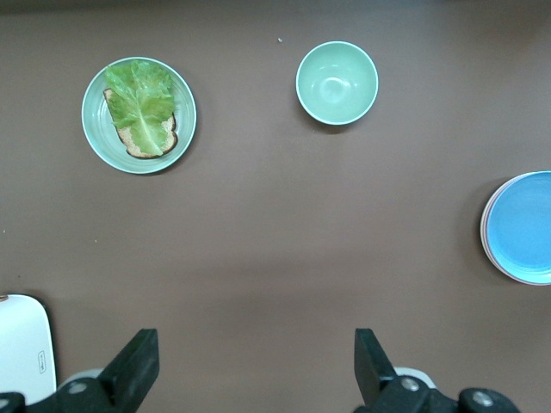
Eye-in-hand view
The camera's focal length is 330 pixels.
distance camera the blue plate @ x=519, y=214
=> 0.587 m
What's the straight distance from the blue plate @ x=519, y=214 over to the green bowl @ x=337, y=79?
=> 0.401 m
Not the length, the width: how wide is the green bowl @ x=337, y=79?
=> 0.134 m
